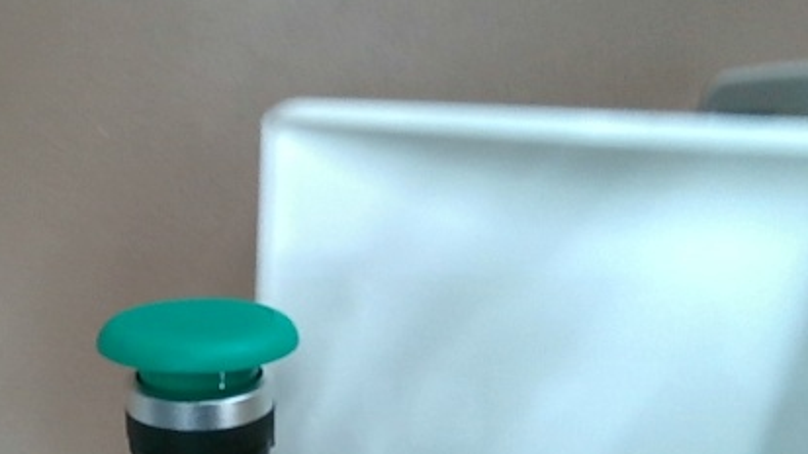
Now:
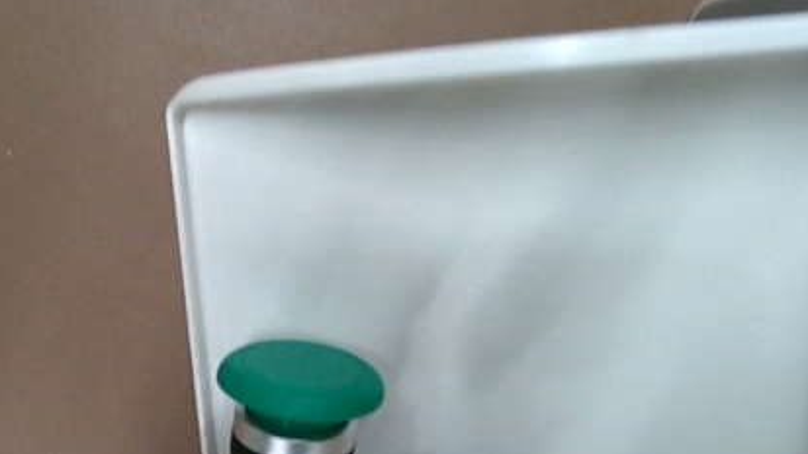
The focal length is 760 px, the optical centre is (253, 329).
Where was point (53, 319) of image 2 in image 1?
[121, 283]
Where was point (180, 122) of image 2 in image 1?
[273, 135]
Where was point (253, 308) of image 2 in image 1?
[312, 297]
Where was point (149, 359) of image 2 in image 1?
hidden
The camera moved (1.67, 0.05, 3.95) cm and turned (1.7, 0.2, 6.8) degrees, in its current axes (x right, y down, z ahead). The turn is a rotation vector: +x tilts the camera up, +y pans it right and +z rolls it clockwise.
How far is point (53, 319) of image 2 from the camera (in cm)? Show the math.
Same point in image 1: (121, 283)
Lens distortion: small
Without the rotation = (121, 283) rotated by (-1.7, -0.2, -6.8) degrees = (115, 322)
Shift in x = 115 - 53 = 62 px
Pixels from centre = 115 - 253 = -138 px
Depth = (focal length * move right - pixels from centre * move ahead) / shift = (760 * 1.67 - (-138) * 3.95) / 62 = (1269.2 - (-545.1)) / 62 = 1814.3 / 62 = 29.3 cm
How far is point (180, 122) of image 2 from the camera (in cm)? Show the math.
Same point in image 1: (273, 135)
Lens distortion: small
Without the rotation = (273, 135) rotated by (-1.7, -0.2, -6.8) degrees = (249, 158)
Shift in x = 249 - 180 = 69 px
Pixels from centre = 249 - 253 = -4 px
Depth = (focal length * move right - pixels from centre * move ahead) / shift = (760 * 1.67 - (-4) * 3.95) / 69 = (1269.2 - (-15.8)) / 69 = 1285 / 69 = 18.6 cm
